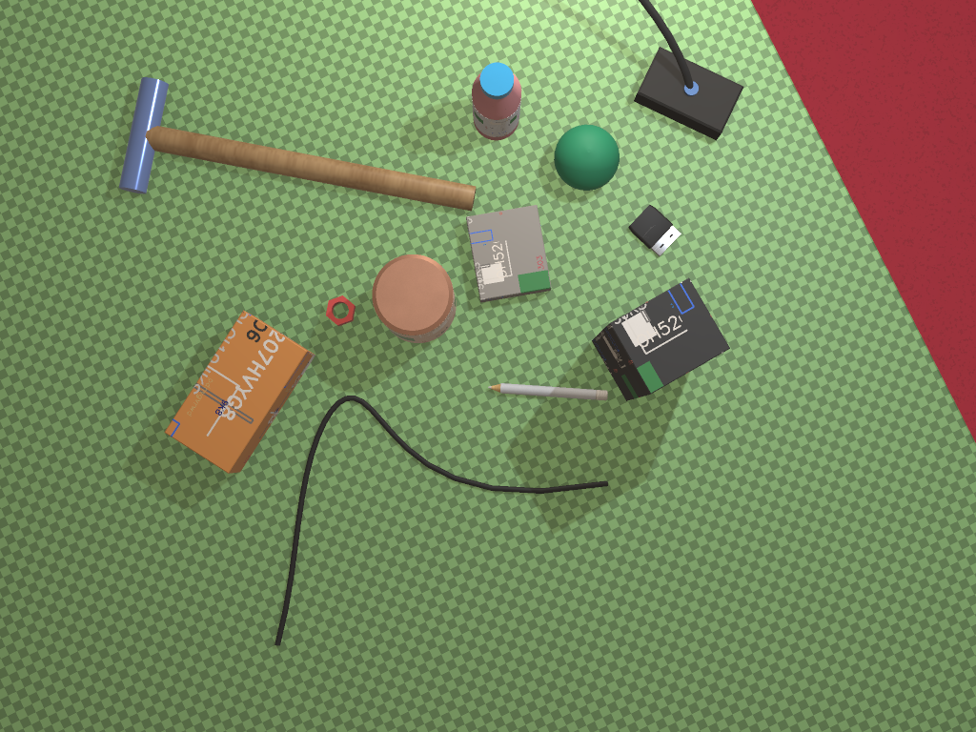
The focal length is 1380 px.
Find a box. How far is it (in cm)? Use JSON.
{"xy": [660, 341], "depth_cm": 115.1}
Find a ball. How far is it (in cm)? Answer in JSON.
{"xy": [586, 157], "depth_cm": 130.3}
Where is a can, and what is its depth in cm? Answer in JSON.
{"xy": [415, 298], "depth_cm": 124.8}
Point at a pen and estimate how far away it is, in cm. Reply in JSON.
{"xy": [551, 391], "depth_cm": 134.4}
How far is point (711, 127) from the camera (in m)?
1.33
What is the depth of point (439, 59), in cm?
137.2
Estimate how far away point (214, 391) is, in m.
1.29
